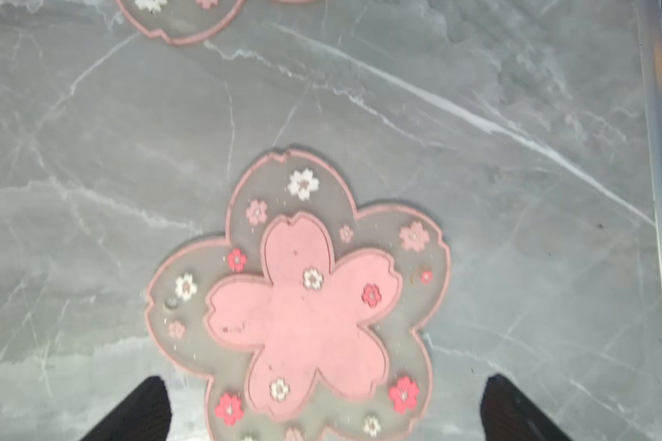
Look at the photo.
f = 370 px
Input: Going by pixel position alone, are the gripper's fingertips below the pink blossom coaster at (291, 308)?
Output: yes
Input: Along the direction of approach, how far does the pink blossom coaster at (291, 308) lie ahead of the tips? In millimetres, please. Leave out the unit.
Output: 80
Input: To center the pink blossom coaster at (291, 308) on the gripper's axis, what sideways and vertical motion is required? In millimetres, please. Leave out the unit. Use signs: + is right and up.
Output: (-15, -50)
